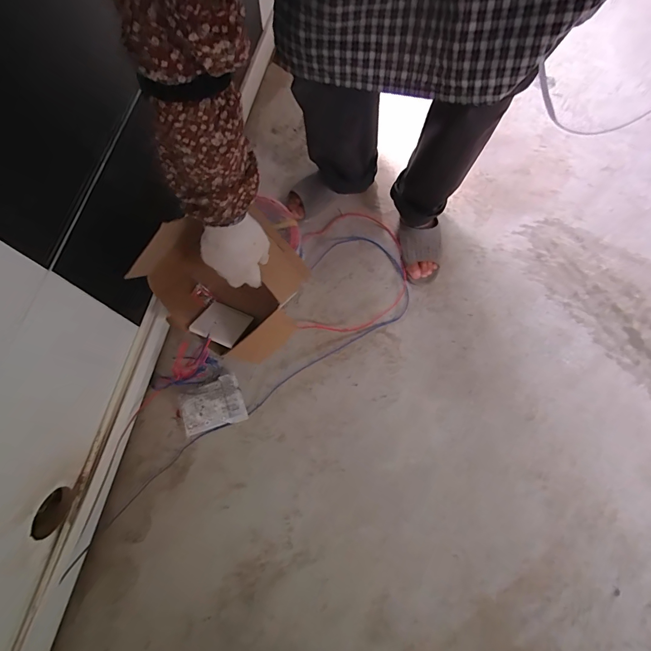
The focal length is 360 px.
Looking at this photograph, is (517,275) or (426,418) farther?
(517,275)

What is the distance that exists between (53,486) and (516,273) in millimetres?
945

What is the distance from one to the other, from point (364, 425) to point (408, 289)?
0.304 meters

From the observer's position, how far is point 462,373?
74.1cm

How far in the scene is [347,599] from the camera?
61.9cm

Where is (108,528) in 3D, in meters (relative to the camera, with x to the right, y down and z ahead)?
(-0.381, 0.356, 0.636)

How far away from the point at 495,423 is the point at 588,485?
0.638 feet

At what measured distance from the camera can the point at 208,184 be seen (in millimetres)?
423

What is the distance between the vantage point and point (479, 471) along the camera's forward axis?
689 mm

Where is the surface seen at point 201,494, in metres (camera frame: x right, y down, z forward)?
(-0.227, 0.311, 0.665)

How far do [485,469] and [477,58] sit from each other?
0.653 m

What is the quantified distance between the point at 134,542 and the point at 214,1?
2.530 ft

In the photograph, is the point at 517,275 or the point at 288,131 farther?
the point at 288,131

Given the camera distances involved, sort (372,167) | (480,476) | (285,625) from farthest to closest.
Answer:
1. (372,167)
2. (480,476)
3. (285,625)

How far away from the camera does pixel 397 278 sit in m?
0.801

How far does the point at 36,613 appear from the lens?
53.2cm

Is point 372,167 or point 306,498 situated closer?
point 306,498

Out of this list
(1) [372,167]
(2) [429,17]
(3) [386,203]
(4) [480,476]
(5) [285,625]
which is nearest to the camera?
(2) [429,17]

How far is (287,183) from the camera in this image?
86.5cm

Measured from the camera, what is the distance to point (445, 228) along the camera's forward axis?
0.847 m

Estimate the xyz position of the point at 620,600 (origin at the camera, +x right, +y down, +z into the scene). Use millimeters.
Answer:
(521, 485, 639)

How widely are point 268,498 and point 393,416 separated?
0.283 m

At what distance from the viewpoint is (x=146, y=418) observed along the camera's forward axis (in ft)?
2.291
